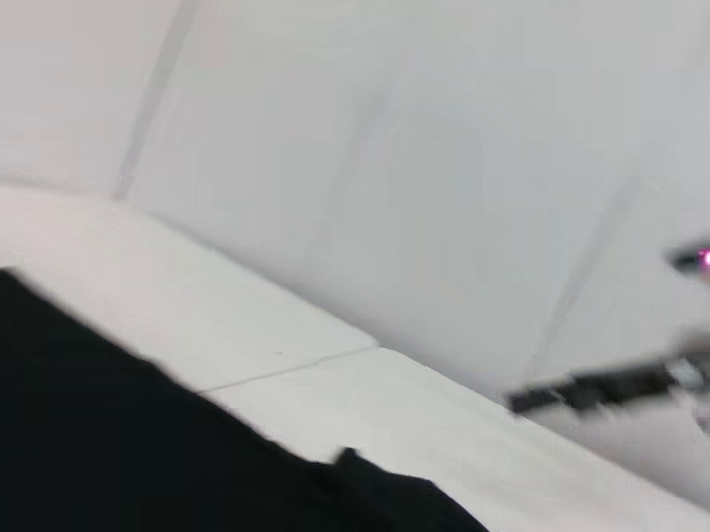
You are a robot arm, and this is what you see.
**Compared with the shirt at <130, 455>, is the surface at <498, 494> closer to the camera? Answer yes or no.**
no

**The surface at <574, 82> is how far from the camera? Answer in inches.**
33.2

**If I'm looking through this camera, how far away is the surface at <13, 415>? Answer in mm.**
457

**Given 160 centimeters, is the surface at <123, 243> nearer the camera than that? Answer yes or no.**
yes

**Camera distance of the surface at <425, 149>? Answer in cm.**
92.1

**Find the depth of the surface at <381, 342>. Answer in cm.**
95.3

